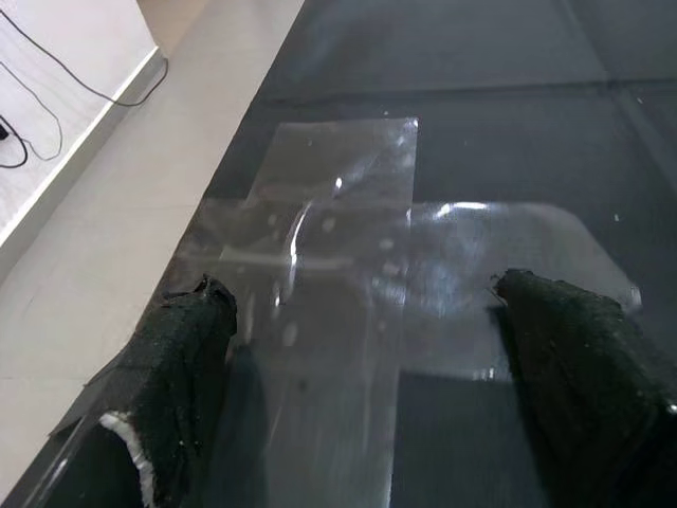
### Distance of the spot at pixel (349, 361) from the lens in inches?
5.0 inches

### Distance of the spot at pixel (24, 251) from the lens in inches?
41.8 inches

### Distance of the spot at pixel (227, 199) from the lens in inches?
7.3 inches

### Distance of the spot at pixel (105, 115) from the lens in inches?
53.3 inches

